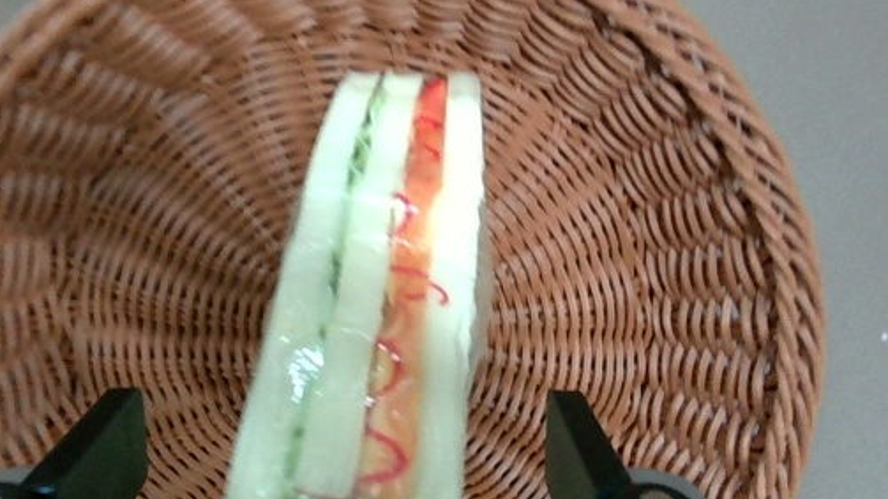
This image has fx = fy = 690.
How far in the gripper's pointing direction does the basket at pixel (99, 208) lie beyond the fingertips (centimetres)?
9.1 centimetres in the pointing direction.
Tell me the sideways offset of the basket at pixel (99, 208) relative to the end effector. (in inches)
3.8 inches left or so.
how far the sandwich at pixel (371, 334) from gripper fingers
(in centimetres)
1.7 centimetres from the fingertips.
